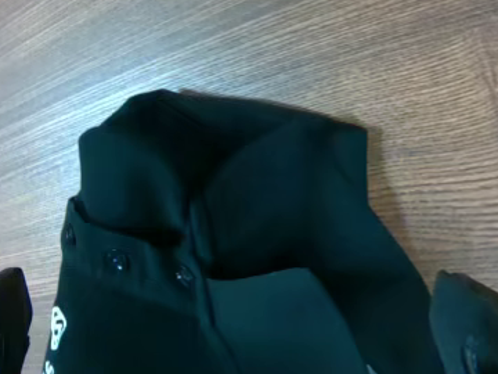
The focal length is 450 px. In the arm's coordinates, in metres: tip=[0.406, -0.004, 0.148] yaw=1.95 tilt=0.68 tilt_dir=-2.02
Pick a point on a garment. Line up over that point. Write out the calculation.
Garment: pixel (204, 227)
Going straight down, the gripper lands at: (387, 210)
Gap right in the picture ≈ -0.090 m
Gap up in the picture ≈ -0.012 m
Picture right, in the arm's axes = (cos(yaw), sin(yaw)) = (cos(1.95), sin(1.95)) = (-0.370, 0.929)
Picture up, in the arm's axes = (-sin(yaw), cos(yaw)) = (-0.929, -0.370)
Move = gap right · picture right + gap up · picture up = -0.090 · (-0.370, 0.929) + (-0.012) · (-0.929, -0.370) = (0.044, -0.079) m
Target = tip + move = (0.406, -0.004) + (0.044, -0.079) = (0.450, -0.083) m
Length of the move = √(0.044² + (-0.079)²) = 0.090 m
Lined up already (within 0.02 m)? 0.090 ≥ 0.02, so no
